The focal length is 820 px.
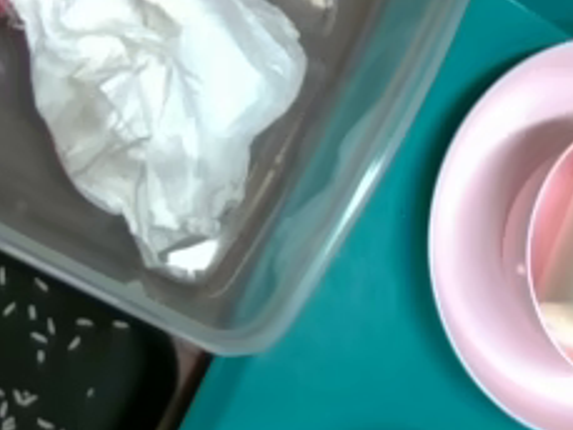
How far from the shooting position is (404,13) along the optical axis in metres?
0.303

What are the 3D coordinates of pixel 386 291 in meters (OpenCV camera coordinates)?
(0.045, 0.034, 0.360)

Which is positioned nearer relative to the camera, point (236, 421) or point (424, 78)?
point (424, 78)

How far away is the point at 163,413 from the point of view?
13.22 inches

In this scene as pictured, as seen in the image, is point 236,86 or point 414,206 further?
point 414,206

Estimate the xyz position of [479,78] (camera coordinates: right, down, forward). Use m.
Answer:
(0.088, -0.062, 0.371)

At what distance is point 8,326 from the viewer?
1.068ft

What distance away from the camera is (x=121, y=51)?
0.299 metres

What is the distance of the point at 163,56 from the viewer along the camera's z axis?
0.303 metres

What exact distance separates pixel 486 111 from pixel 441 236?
5.9cm

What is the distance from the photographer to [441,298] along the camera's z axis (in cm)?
34.5

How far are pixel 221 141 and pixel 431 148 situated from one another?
10.2 cm

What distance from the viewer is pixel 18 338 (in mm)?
326

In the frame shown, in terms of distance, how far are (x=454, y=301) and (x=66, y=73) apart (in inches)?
7.19

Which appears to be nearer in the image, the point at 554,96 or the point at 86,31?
the point at 86,31

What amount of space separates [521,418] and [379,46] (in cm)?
17.3

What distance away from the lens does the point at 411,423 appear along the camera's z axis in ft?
1.185

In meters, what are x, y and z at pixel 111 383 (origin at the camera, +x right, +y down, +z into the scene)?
(-0.071, 0.069, 0.332)

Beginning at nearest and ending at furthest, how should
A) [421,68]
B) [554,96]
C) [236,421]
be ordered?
[421,68], [236,421], [554,96]

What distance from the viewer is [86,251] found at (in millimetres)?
322

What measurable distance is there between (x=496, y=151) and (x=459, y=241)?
45 mm

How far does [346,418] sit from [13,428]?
139mm

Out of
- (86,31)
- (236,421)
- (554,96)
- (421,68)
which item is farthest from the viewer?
(554,96)
